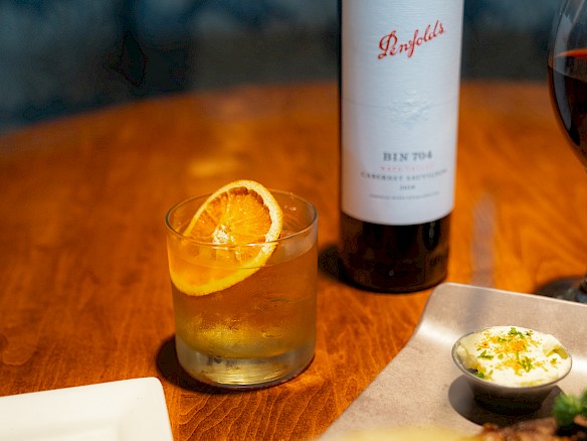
Question: Estimate how far from the lens the spot at (227, 272) is. Use centimetres.
Answer: 68.0 centimetres

Question: Estimate the distance that separates the cocktail glass at pixel (248, 306) and the dried orange slice at pixel (227, 239). Use centimetres.
Answer: 3.9 centimetres

Question: how far apart the spot at (157, 194) and the spot at (227, 272)
Use centimetres.
Answer: 32.8 centimetres

Question: camera to the cocktail glass at pixel (248, 306) distance pls
Use centimetres.
Answer: 68.8 centimetres

Question: Need the farther of the spot at (157, 194) and the spot at (250, 344) from the camera.
Answer: The spot at (157, 194)

